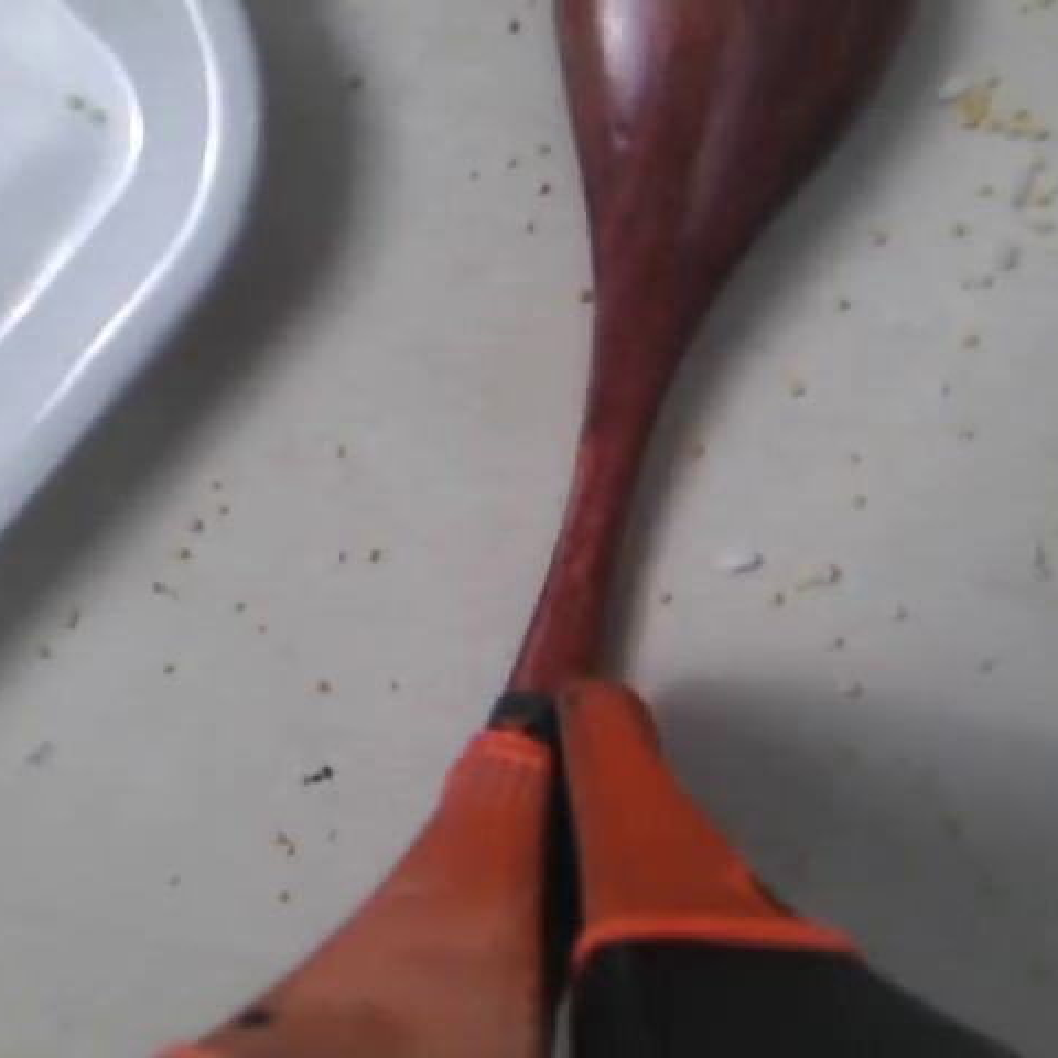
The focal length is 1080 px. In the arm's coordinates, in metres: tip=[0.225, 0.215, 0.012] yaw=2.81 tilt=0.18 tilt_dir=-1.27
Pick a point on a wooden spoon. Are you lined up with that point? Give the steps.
Wooden spoon: at (710, 104)
Where the gripper would land: (574, 713)
Gap right in the picture ≈ 0.013 m
Gap up in the picture ≈ 0.073 m
Picture right, in the arm's axes = (cos(yaw), sin(yaw)) = (cos(2.81), sin(2.81)) = (-0.946, 0.326)
Picture up, in the arm's axes = (-sin(yaw), cos(yaw)) = (-0.326, -0.946)
Move = gap right × picture right + gap up × picture up = 0.013 × (-0.946, 0.326) + 0.073 × (-0.326, -0.946) = (-0.036, -0.065) m
Target = tip + move = (0.225, 0.215) + (-0.036, -0.065) = (0.189, 0.150) m
Distance to move = √((-0.036)² + (-0.065)²) = 0.074 m
Lined up (within 0.02 m)? 0.074 ≥ 0.02, so no
